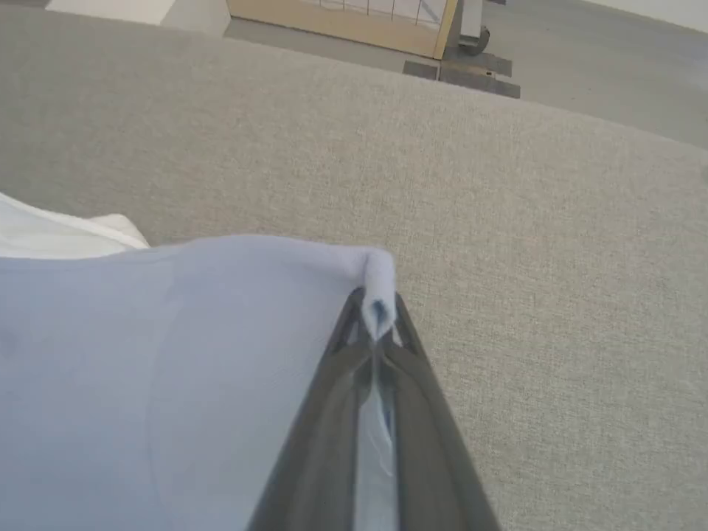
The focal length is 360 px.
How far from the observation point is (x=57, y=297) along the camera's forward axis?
18.8 centimetres

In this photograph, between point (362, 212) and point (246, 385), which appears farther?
point (362, 212)

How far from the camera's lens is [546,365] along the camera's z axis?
21.4 cm

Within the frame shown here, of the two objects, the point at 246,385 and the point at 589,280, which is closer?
the point at 246,385

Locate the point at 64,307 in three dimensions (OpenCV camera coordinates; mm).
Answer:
(-148, 22, 186)

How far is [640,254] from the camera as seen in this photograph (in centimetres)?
24.5

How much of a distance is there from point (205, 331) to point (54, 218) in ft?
0.376

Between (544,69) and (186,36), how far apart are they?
78.5cm

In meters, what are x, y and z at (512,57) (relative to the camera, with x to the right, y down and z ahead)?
(0.355, -0.462, 0.790)

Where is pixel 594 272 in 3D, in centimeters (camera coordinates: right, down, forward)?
(16.1, 0.5, 23.7)

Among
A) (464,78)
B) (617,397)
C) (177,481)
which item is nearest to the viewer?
(177,481)

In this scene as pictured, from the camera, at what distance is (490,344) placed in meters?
0.215

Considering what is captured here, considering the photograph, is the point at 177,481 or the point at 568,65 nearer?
the point at 177,481

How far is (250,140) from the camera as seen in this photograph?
25.6 centimetres

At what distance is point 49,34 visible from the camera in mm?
291

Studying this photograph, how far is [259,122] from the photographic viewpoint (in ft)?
0.865

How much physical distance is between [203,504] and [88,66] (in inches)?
12.44

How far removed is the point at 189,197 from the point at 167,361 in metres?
0.108

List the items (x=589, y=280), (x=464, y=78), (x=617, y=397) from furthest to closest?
(x=464, y=78) → (x=589, y=280) → (x=617, y=397)

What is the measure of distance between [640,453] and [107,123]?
0.402m

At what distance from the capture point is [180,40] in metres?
0.295

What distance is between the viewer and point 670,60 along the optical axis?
2.648ft

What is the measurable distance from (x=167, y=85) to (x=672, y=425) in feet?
1.347
